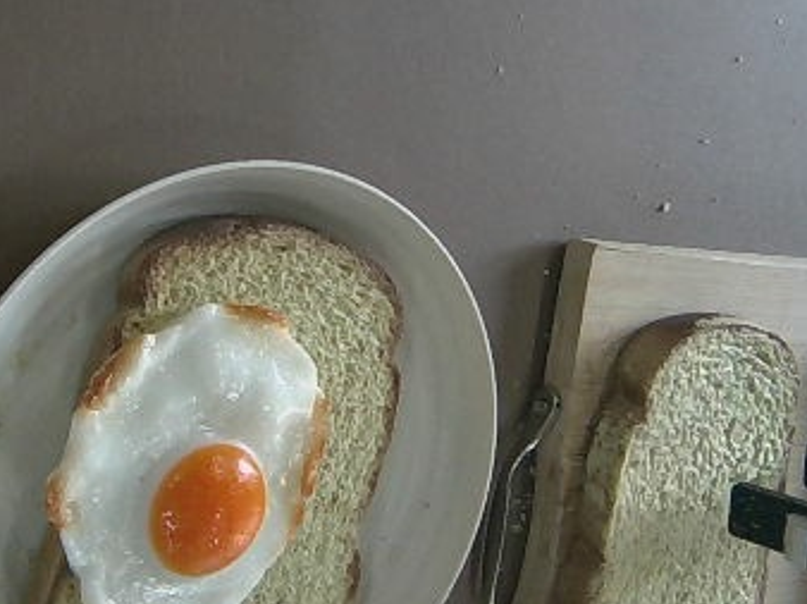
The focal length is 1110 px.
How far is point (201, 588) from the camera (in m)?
0.338
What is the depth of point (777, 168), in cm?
51.1
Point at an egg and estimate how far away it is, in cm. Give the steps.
Pixel: (182, 478)
Edge pixels: (60, 534), (323, 403)
Apparent size = √((323 − 60)² + (534 − 403)²) = 294 px
Physical size ≈ 8.8 cm
Depth = focal length × physical size ÷ apparent size = 1110 × 8.8 ÷ 294 = 33.2 cm
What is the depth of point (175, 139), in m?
0.348
